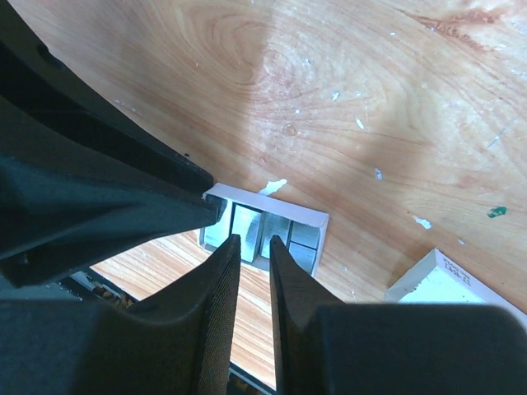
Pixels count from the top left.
Operator: I want to know the distance between the gripper fingertips and the tiny white box at 437,281. Measure in centimeters. Roughly is fine.
Robot: 7 cm.
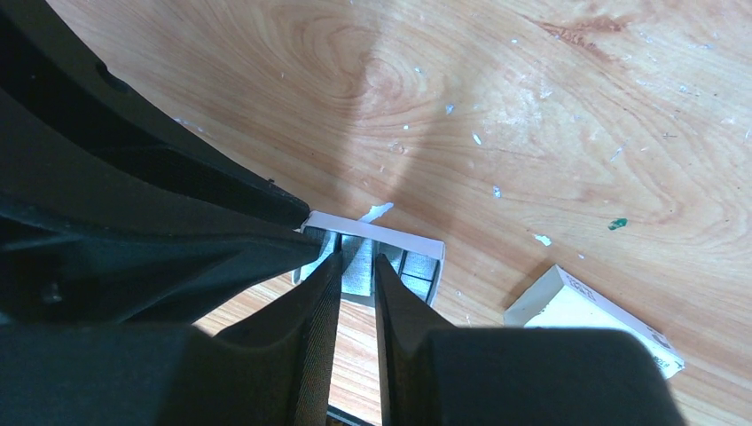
Operator: I want to know the distance between the gripper fingertips and the tiny white box at 560,303. Measure in centimeters. Roughly is fine.
Robot: 8 cm.
